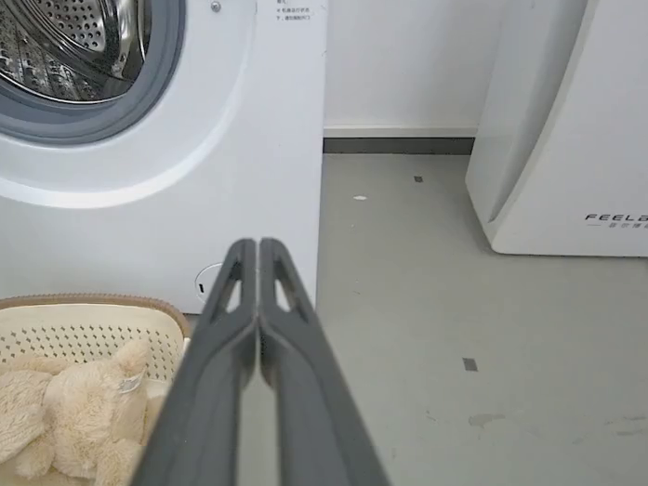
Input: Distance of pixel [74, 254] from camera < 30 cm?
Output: No.
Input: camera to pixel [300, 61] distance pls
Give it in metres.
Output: The depth is 0.417 m.
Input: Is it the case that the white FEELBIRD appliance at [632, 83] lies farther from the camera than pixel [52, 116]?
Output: Yes.
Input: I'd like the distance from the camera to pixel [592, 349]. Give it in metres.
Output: I'd estimate 0.702 m.
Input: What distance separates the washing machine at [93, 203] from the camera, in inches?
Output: The depth is 20.8 in.
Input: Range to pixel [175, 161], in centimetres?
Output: Roughly 50.4 cm from the viewpoint.
